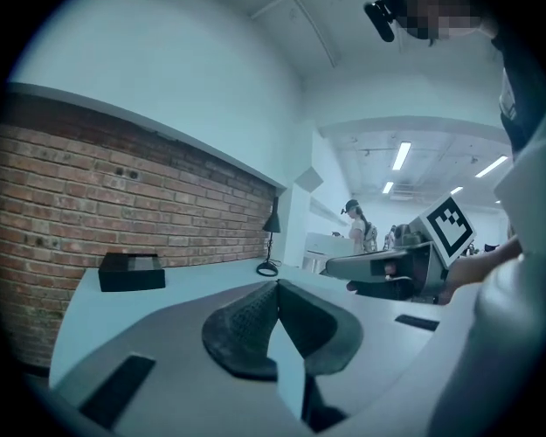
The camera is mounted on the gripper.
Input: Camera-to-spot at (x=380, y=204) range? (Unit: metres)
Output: 4.31 m
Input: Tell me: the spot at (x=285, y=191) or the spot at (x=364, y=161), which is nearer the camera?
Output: The spot at (x=285, y=191)
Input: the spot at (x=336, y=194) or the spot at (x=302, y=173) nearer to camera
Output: The spot at (x=302, y=173)
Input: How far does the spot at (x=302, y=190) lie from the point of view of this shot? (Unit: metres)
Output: 1.30 m
